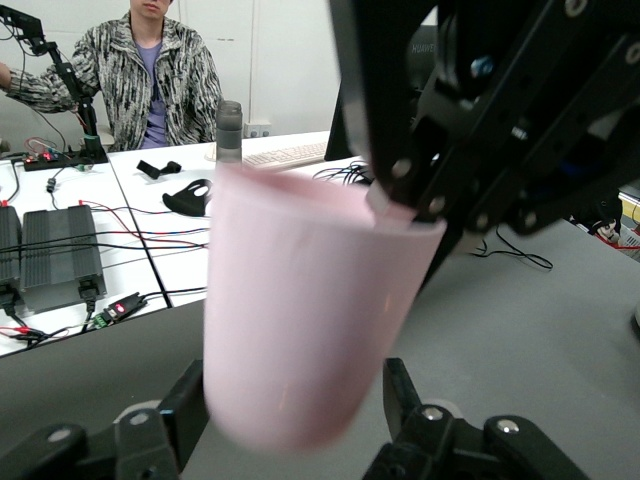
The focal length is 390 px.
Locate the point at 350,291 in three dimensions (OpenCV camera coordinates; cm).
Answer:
(0.7, 1.2, 10.0)

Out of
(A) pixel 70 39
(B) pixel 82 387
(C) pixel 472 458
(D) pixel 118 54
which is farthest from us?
(A) pixel 70 39

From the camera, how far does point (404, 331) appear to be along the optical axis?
28.86 inches

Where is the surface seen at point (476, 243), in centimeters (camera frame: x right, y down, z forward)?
(5.4, 0.0, 13.6)

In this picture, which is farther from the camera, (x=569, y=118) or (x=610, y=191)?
(x=610, y=191)

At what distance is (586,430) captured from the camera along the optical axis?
61.9 centimetres

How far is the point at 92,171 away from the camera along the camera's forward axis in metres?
1.050

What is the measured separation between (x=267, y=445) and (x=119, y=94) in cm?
165.0

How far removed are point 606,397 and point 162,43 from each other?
1.693m

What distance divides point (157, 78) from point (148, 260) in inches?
39.27

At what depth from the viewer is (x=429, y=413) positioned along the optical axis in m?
0.110

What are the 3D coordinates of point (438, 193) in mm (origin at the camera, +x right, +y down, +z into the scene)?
(35, -15, 117)

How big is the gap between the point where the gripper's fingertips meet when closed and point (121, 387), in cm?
51.9

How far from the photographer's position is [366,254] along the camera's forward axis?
0.096 metres

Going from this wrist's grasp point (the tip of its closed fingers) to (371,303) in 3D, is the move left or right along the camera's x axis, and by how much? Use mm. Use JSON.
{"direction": "right", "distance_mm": 23}

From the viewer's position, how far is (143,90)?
4.833 feet

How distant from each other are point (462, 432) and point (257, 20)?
242.4 centimetres

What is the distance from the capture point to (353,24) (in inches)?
3.57

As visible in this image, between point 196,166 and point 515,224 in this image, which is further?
point 196,166

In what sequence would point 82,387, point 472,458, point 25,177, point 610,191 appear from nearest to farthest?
point 472,458 < point 610,191 < point 82,387 < point 25,177

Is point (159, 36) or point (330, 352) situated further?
point (159, 36)

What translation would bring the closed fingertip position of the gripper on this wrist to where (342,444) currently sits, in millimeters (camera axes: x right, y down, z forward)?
(38, 222, 383)

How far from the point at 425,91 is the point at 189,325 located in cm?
64.9

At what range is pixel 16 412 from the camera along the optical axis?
0.522m

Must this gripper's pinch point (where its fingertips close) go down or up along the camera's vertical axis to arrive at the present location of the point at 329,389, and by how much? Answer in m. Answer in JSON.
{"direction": "up", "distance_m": 0.019}

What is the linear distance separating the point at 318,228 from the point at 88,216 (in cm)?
86.1

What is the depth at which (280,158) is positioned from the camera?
48.74 inches
